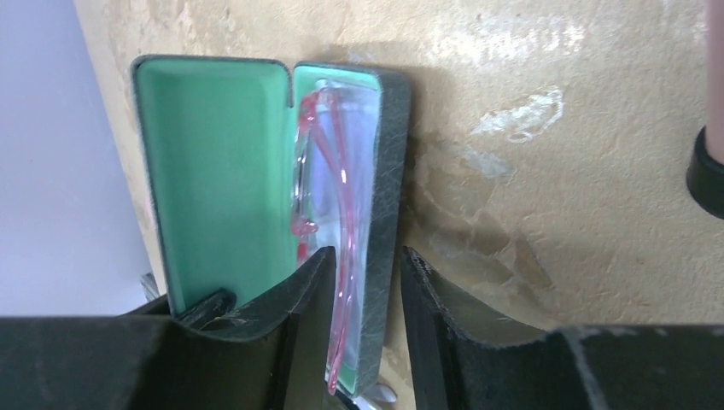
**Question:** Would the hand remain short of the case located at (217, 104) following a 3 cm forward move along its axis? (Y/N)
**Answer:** Y

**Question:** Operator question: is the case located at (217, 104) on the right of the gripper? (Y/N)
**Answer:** N

